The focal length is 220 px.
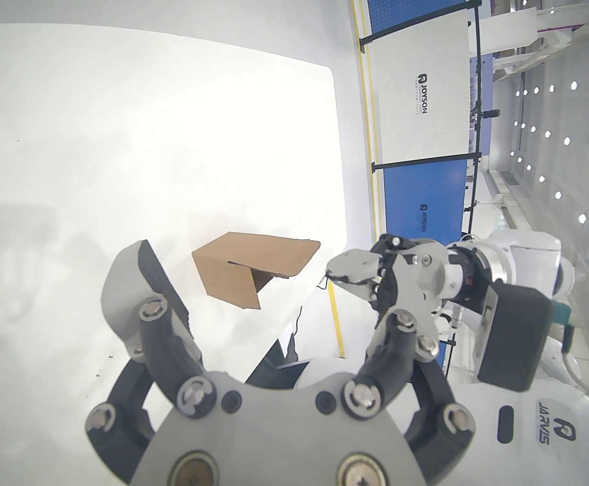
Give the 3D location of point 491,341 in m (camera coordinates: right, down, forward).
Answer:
(0.138, 0.062, 0.135)

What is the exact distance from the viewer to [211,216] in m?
0.352

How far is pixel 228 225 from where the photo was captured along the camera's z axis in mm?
384

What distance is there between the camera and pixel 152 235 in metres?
0.280

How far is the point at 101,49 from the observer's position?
0.209 m

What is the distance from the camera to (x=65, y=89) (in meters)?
0.191

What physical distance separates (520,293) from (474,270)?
98 mm

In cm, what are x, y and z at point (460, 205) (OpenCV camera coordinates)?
(220.1, -50.9, 261.3)

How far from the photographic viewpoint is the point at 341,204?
2.592 feet

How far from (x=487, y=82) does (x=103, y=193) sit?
510.3 cm

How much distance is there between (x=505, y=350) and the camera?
0.429 feet

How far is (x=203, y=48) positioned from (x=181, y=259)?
31.0cm

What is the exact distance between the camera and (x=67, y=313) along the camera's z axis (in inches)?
8.50

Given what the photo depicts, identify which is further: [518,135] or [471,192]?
[518,135]

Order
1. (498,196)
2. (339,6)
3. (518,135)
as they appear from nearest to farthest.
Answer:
(339,6), (518,135), (498,196)

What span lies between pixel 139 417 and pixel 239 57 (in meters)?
0.478

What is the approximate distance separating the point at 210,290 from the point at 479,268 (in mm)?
344

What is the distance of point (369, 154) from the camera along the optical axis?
2943mm

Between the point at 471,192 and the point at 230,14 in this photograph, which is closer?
the point at 230,14

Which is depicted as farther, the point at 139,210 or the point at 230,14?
the point at 230,14

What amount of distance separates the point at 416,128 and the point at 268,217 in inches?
115.44

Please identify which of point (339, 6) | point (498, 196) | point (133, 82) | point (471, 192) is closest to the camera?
point (133, 82)

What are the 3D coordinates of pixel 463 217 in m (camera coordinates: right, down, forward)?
(2.316, -0.381, 2.708)
